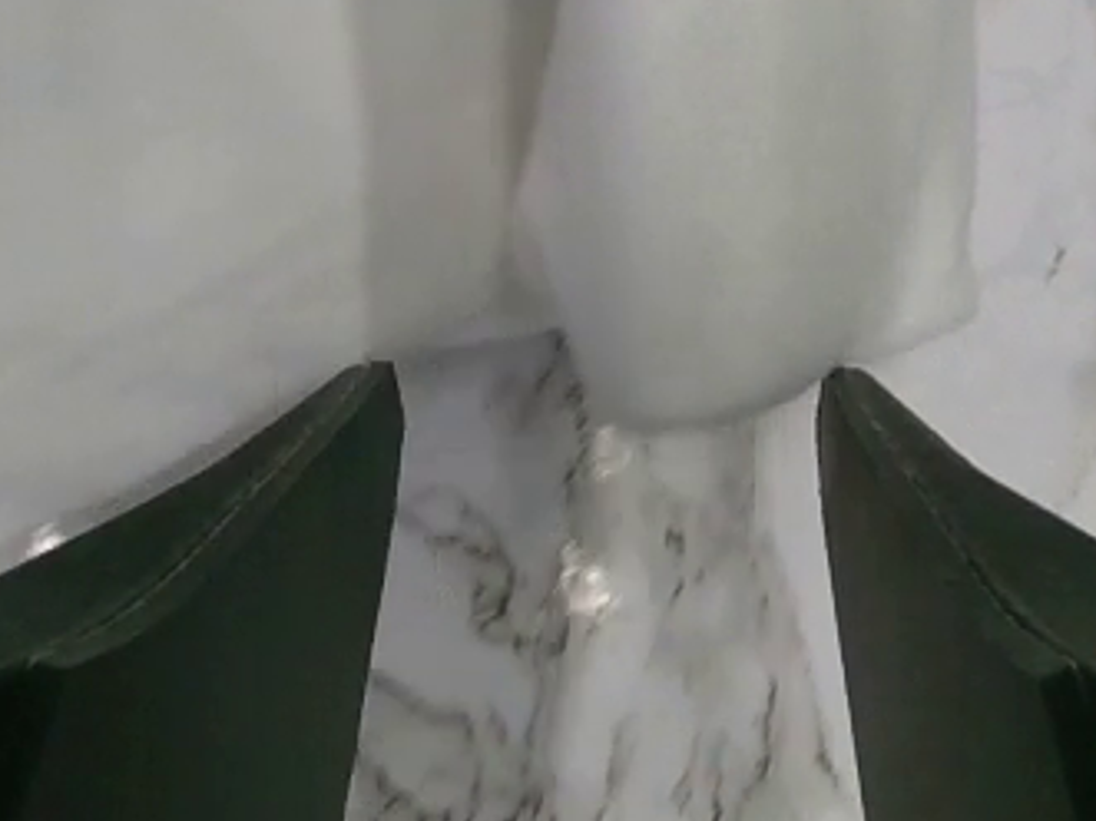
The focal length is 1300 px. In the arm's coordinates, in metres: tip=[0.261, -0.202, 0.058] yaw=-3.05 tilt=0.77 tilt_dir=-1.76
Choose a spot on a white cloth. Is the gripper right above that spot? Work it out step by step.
White cloth: at (130, 28)
Spot straight below the gripper: (595, 390)
Gap right in the picture ≈ -0.052 m
Gap up in the picture ≈ 0.043 m
Picture right, in the arm's axes = (cos(yaw), sin(yaw)) = (cos(-3.05), sin(-3.05)) = (-0.996, -0.091)
Picture up, in the arm's axes = (-sin(yaw), cos(yaw)) = (0.091, -0.996)
Move = gap right × picture right + gap up × picture up = -0.052 × (-0.996, -0.091) + 0.043 × (0.091, -0.996) = (0.056, -0.038) m
Goal = tip + move = (0.261, -0.202) + (0.056, -0.038) = (0.317, -0.240) m
Length of the move = √(0.056² + (-0.038)²) = 0.068 m
Lined up (within 0.02 m)? 0.068 ≥ 0.02, so no
